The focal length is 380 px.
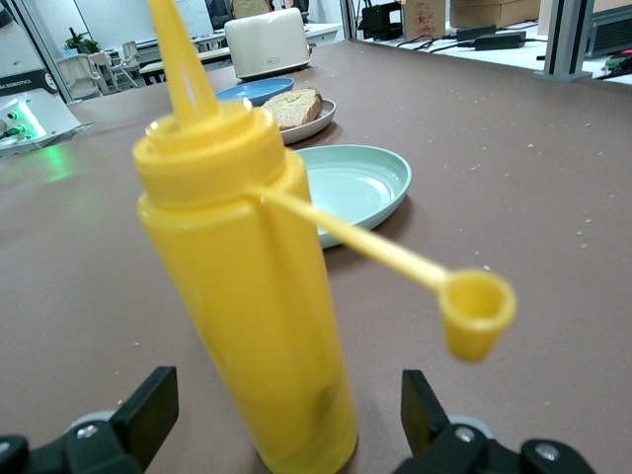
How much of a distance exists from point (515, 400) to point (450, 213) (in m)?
0.177

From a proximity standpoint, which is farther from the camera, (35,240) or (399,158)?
(35,240)

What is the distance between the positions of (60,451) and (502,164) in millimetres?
403

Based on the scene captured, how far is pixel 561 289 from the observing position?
0.228m

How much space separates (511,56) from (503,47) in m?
0.115

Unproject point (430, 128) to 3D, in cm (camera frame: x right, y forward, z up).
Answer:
(15.0, 51.2, 14.7)

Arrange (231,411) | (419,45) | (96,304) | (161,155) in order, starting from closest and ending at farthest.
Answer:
(161,155), (231,411), (96,304), (419,45)

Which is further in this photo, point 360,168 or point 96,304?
point 360,168

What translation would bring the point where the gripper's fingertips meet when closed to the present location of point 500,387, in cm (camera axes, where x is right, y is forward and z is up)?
(9.8, 1.9, -1.2)

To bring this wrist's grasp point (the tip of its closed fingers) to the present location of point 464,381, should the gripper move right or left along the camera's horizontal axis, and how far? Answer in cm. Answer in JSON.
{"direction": "right", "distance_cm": 8.3}

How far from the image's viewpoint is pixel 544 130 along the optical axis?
439 mm

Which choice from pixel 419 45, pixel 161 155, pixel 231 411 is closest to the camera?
pixel 161 155

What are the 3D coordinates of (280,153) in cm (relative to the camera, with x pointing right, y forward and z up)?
(-1.0, 9.9, 2.2)

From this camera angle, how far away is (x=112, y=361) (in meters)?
0.246

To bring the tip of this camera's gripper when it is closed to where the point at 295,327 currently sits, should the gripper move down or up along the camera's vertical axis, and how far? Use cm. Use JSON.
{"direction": "up", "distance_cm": 3.4}

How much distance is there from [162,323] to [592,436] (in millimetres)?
252

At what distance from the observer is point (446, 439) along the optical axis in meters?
0.102

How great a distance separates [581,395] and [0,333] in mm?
386

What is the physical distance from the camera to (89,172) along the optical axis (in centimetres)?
63.0

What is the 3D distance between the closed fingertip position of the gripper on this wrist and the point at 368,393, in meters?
0.050

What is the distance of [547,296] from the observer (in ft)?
0.740

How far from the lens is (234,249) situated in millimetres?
93

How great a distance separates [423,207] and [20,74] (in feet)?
3.225

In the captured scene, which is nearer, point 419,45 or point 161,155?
point 161,155

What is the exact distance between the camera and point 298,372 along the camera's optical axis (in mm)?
122

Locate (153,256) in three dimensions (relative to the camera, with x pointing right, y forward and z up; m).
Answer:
(-0.153, 0.354, -0.017)

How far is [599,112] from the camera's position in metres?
0.458
